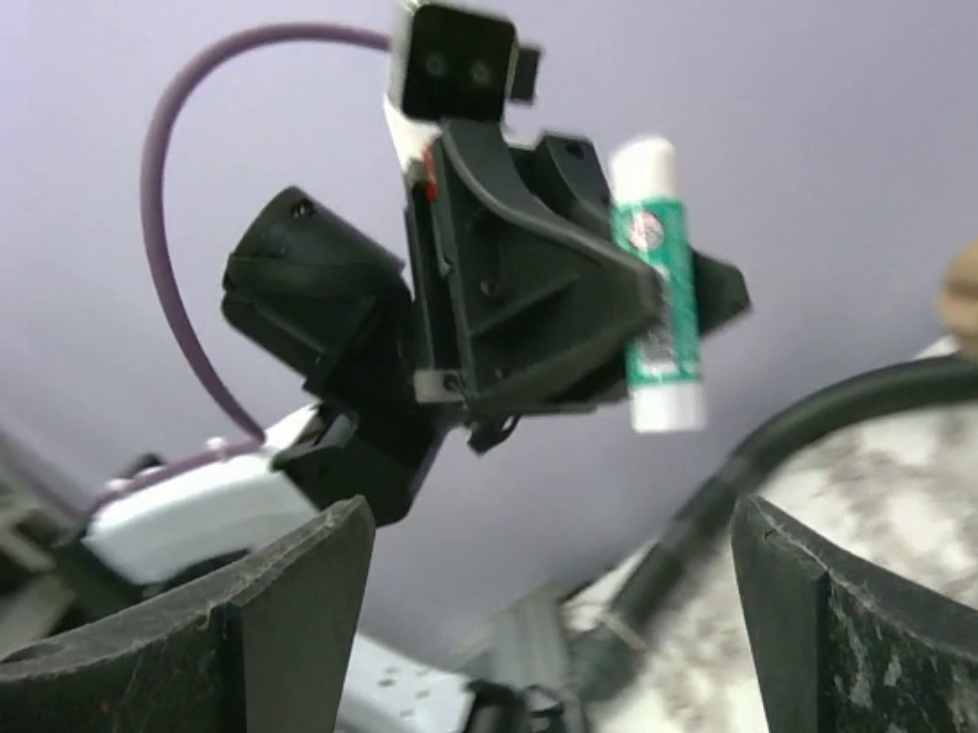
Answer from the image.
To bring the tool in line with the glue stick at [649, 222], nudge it right.
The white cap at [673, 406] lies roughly 0.05 meters from the fingertips.
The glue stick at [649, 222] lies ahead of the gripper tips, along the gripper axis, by 0.07 meters.
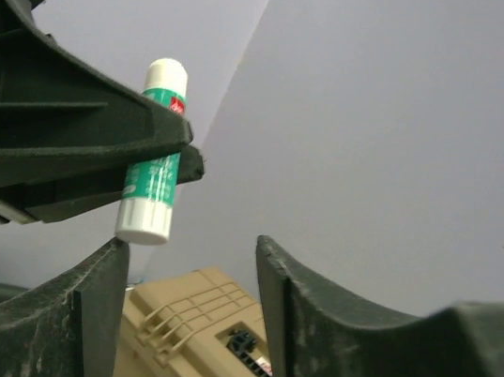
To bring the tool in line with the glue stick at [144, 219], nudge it left.
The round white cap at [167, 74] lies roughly 0.07 meters from the fingertips.
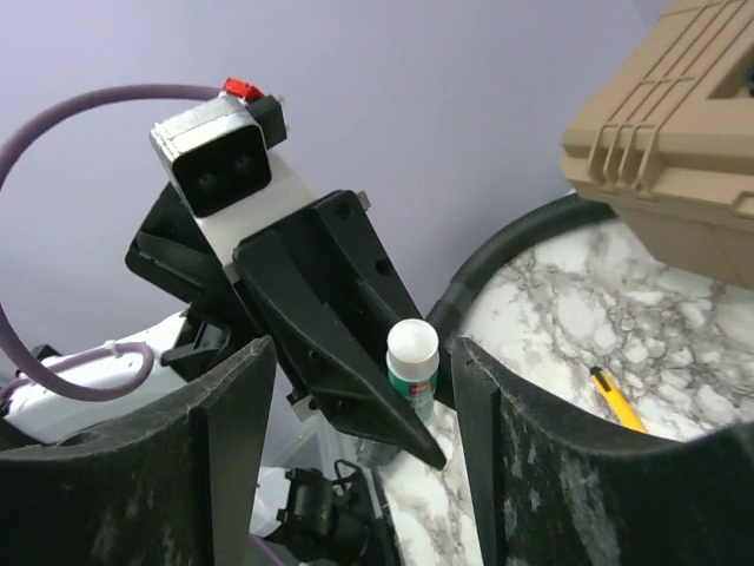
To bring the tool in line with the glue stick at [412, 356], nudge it right.
